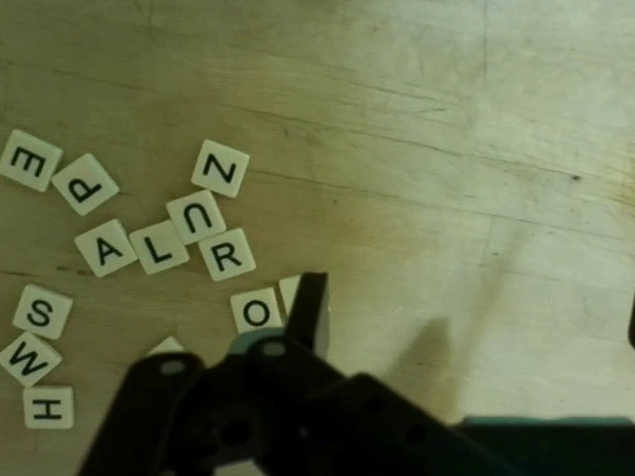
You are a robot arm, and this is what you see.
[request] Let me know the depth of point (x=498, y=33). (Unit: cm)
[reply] 22.2 centimeters
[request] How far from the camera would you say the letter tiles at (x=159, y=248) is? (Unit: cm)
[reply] 23.7 centimeters
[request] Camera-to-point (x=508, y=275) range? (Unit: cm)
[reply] 24.3 centimeters
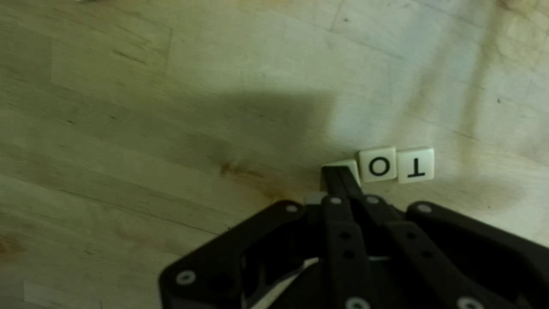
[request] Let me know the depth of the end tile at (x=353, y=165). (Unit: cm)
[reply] 17.1 centimeters
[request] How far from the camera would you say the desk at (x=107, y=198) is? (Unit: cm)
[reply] 19.5 centimeters
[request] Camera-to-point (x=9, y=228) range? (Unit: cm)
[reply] 21.1 centimeters
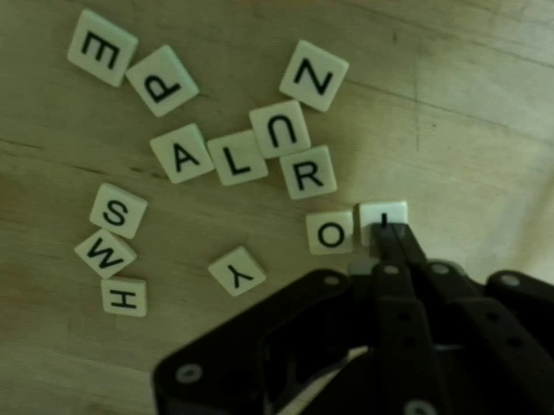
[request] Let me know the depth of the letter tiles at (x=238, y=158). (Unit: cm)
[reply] 16.1 centimeters
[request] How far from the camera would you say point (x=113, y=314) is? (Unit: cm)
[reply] 20.6 centimeters
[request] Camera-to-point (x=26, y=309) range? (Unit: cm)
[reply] 20.9 centimeters
